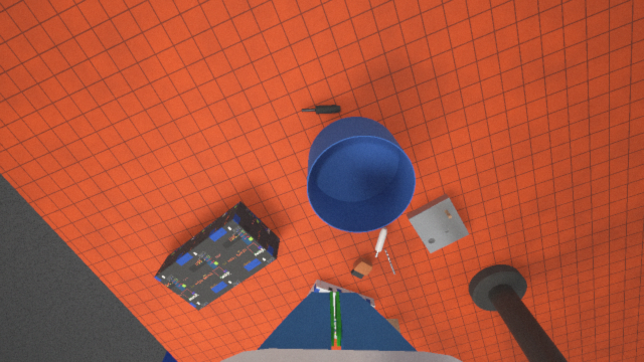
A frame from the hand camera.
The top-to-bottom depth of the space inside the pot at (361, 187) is 0.076 metres.
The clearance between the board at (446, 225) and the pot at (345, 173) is 0.058 metres.
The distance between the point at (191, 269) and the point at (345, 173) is 0.263 metres.
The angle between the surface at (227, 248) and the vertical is 90°.
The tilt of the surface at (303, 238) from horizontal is 0°.
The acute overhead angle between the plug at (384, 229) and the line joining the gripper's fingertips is 82°.
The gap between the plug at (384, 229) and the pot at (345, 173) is 0.056 metres.
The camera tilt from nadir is 26°.
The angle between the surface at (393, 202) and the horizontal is 90°.
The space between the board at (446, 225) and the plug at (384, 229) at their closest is 0.036 metres.
